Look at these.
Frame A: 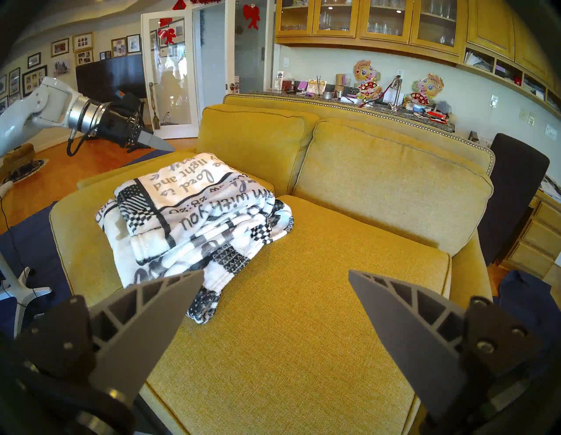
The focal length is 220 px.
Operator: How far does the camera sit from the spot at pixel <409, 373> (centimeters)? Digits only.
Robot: 6.3
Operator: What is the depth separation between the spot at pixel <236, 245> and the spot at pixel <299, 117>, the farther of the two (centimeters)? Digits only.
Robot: 41.2
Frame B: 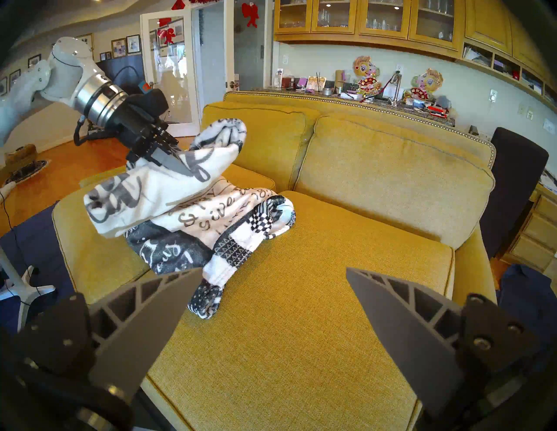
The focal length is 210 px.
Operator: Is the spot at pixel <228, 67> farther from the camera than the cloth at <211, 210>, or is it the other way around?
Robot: spot at pixel <228, 67>
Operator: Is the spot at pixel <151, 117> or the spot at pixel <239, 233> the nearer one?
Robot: spot at pixel <151, 117>
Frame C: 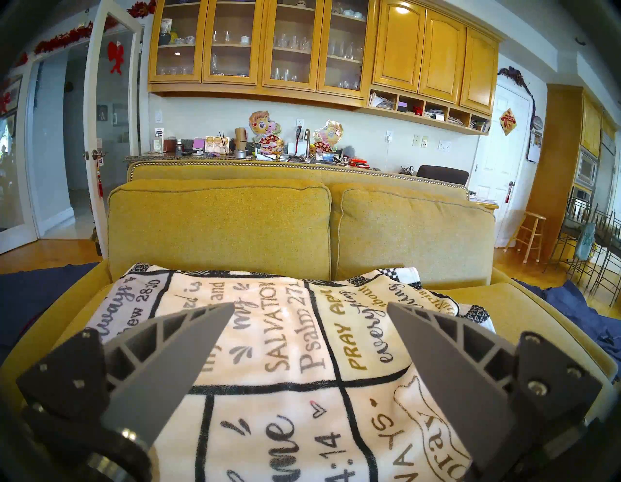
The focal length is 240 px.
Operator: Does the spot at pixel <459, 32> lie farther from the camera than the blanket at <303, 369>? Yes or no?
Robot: yes
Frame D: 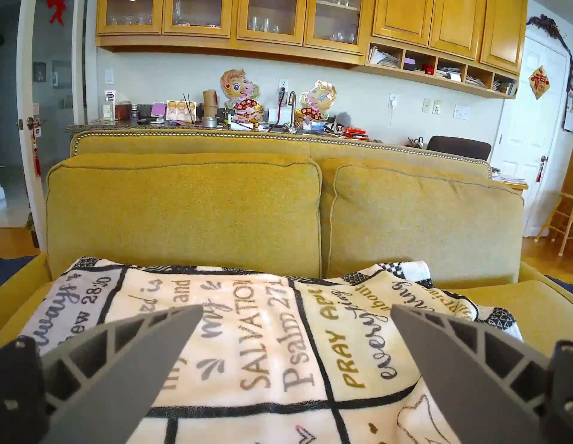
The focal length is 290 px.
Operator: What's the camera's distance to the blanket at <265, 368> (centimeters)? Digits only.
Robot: 33.4
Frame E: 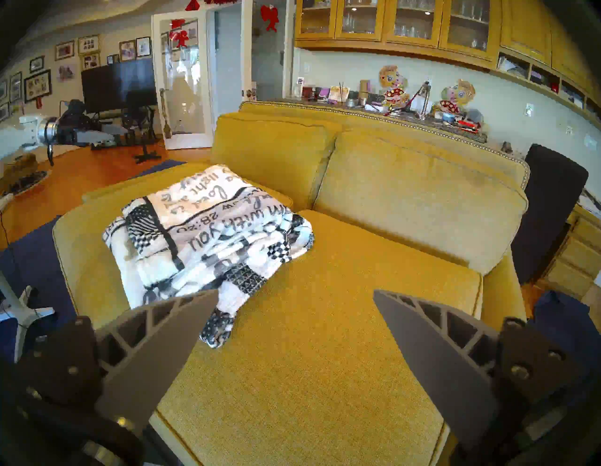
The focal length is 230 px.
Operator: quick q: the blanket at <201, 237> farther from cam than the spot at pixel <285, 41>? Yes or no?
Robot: no
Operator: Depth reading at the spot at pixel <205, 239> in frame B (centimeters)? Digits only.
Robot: 40.3
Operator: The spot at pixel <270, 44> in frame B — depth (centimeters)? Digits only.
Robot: 218.4
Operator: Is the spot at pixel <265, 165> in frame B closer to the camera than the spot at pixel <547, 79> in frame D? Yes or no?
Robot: yes
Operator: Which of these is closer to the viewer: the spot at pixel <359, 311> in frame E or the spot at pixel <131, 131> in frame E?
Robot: spot at pixel <359, 311> in frame E
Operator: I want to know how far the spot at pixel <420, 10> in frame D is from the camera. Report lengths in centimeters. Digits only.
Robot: 175.2
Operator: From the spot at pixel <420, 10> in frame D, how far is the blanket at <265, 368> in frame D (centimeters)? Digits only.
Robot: 233.7
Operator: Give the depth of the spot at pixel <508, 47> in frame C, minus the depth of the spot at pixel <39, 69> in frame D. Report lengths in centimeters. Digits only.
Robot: 27.6
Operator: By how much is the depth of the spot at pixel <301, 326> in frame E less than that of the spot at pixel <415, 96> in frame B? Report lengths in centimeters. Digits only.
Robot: 136.3
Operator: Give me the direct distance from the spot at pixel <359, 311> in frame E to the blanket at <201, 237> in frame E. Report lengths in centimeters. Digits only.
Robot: 31.0
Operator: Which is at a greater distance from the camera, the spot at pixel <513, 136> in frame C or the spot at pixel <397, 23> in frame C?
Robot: spot at pixel <513, 136> in frame C
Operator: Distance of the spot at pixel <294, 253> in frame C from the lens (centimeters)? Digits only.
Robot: 64.6
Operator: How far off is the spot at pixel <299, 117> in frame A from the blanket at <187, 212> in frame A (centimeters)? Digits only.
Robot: 63.9
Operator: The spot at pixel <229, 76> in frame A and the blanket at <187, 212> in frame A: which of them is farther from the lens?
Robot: spot at pixel <229, 76> in frame A
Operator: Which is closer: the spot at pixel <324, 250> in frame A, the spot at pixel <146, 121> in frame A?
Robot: spot at pixel <324, 250> in frame A
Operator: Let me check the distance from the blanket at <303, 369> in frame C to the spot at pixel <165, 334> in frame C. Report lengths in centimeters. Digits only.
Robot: 28.5
